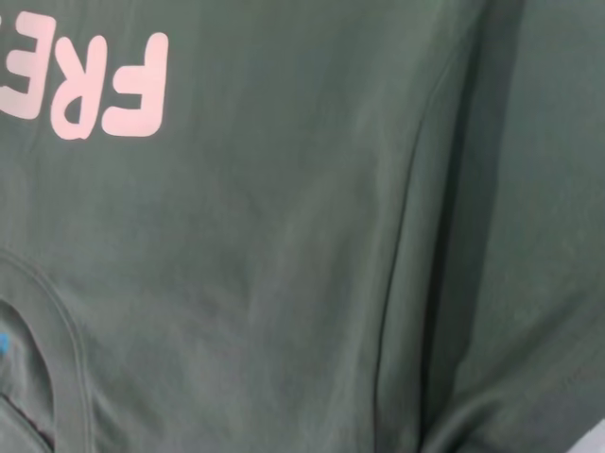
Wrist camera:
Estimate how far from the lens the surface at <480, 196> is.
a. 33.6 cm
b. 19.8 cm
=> b
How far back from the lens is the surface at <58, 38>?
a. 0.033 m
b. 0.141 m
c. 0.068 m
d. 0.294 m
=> d
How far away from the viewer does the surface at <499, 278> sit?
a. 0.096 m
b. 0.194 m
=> b
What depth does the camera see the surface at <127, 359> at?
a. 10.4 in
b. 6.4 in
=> a
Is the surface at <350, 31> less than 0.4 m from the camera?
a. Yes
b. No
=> a
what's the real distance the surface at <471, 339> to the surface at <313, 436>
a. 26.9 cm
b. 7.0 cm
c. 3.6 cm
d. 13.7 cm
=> b
